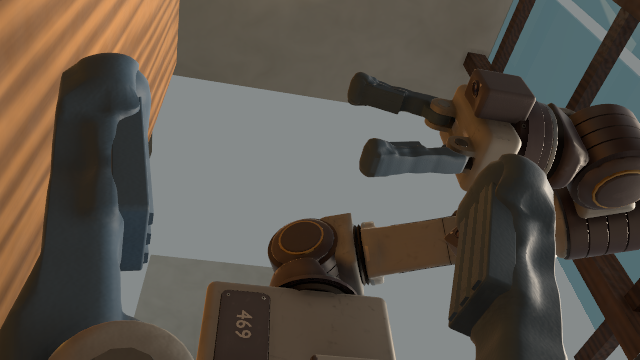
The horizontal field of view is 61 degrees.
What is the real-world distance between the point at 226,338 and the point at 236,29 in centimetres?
485.6

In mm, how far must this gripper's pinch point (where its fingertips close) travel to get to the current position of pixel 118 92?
44

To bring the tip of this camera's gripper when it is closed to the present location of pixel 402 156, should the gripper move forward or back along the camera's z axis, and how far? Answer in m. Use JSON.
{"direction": "forward", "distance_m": 0.209}

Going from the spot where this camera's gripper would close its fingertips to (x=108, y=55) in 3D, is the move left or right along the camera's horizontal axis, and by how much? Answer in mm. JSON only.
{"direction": "left", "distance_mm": 39}

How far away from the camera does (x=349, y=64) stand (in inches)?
211.30

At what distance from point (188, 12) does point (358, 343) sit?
4.87 meters

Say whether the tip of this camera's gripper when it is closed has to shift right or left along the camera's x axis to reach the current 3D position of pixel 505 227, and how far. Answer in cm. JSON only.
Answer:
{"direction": "right", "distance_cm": 3.7}

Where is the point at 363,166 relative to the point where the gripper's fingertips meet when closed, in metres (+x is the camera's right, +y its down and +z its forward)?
(0.027, 0.000, 0.212)

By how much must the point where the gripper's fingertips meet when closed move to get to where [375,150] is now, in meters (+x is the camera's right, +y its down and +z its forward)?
(0.034, -0.010, 0.202)

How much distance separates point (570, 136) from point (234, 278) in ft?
25.82

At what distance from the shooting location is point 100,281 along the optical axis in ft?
0.24

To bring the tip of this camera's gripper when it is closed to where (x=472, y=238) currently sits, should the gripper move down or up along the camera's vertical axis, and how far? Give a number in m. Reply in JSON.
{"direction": "down", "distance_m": 0.020}

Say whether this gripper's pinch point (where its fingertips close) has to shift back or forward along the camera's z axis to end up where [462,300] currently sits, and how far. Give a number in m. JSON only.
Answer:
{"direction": "back", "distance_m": 0.023}

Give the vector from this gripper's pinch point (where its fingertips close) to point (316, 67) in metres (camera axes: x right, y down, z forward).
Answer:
(-0.034, -1.105, 5.247)

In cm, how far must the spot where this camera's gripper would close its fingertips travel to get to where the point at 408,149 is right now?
22.3

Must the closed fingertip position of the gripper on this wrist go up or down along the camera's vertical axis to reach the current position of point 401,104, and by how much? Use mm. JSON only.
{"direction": "up", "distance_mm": 47}

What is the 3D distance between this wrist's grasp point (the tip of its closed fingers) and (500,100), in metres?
0.26

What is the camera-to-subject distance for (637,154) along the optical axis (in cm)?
36.4

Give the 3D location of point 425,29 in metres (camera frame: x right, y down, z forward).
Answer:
(1.007, -1.436, 5.178)

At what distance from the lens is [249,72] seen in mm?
5369
